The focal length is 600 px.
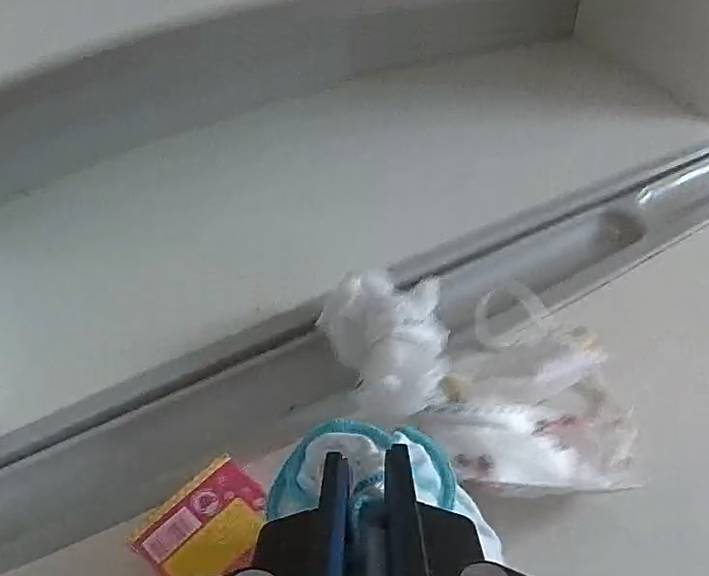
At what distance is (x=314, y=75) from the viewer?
0.362m

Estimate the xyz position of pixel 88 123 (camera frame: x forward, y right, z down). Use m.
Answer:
(0.303, -0.149, -0.094)

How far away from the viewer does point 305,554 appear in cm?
8.7

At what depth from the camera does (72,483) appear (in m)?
0.190

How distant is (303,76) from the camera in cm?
36.0

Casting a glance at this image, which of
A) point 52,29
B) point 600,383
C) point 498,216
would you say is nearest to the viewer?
point 52,29

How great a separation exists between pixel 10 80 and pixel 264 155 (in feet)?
0.616

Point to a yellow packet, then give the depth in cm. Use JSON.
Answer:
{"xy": [202, 526], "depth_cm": 16.6}

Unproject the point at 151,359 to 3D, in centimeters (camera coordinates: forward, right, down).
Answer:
(22.8, -8.2, 2.8)

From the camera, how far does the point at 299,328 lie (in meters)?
0.238

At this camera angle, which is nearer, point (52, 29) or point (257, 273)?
point (52, 29)

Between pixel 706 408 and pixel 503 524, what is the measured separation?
105mm

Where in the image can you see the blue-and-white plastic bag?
(356, 458)

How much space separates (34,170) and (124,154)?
55 millimetres

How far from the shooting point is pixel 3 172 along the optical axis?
0.951 feet

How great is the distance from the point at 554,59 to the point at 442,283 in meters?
0.262

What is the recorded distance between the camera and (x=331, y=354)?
231 mm

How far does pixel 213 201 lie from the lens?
0.965 feet

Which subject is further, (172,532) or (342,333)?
(342,333)
